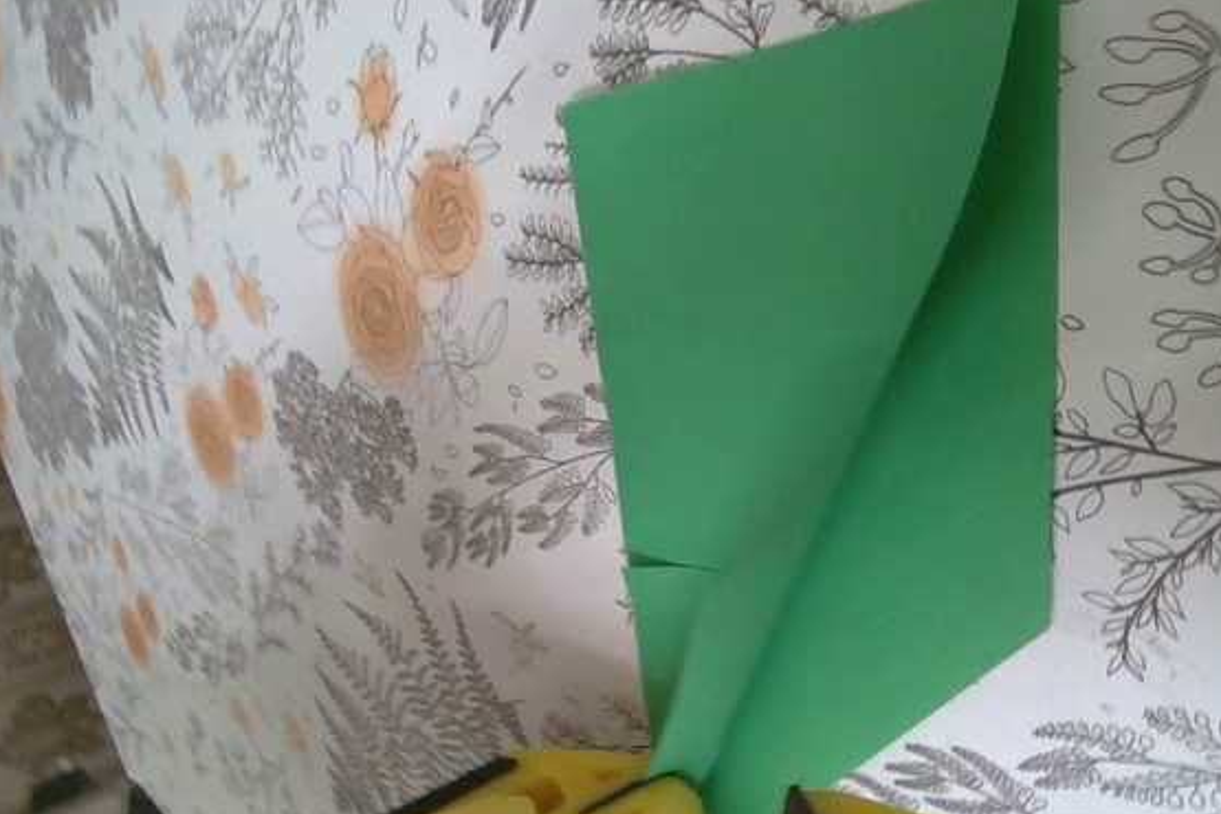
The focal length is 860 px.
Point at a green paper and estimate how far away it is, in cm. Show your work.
Pixel: (817, 214)
Edge pixels: (808, 38), (902, 731)
Size in the image = √((902 − 808)² + (731 − 38)²) = 699 px
True size ≈ 12.4 cm
Depth = focal length × true size / size in the image = 860 × 12.4 / 699 = 15.3 cm
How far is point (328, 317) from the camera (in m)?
0.260
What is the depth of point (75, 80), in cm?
34.0
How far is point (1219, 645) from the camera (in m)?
0.124
